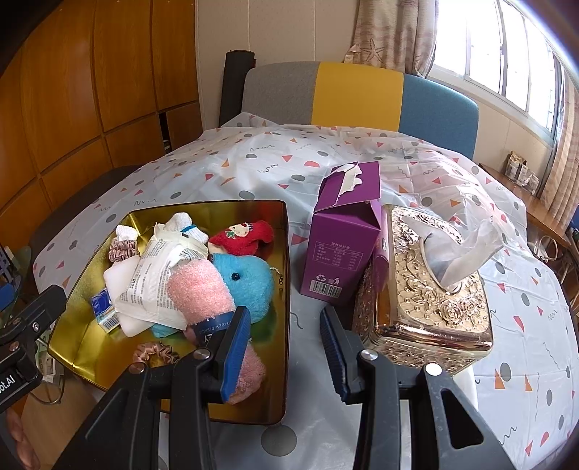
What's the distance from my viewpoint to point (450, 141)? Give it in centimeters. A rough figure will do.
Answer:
About 66 cm.
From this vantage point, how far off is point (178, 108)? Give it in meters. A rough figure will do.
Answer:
About 1.08 m.
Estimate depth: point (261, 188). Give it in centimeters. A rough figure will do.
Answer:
About 44 cm.
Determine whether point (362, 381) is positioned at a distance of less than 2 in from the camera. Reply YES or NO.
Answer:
NO.
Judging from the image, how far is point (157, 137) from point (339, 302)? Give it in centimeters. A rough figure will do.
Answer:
About 135 cm.
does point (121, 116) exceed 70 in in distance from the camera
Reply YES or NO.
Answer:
NO.
